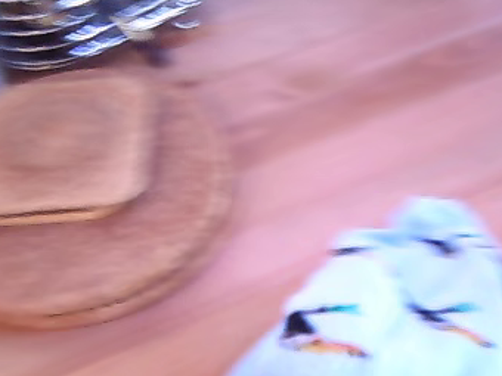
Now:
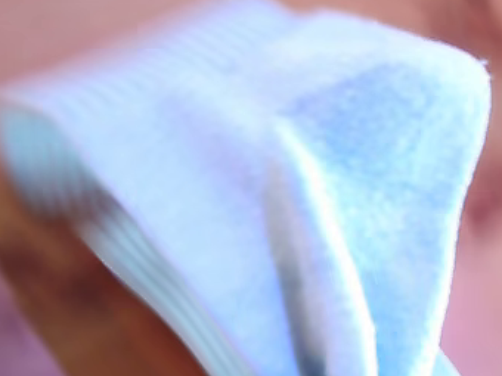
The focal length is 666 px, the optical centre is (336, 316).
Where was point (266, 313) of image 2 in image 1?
out of view
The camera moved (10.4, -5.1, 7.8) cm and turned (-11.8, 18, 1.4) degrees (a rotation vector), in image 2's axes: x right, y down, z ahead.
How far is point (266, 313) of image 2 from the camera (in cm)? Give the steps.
Same point in image 1: out of view, so can't triangulate
Depth by eye ≈ 15.8 cm
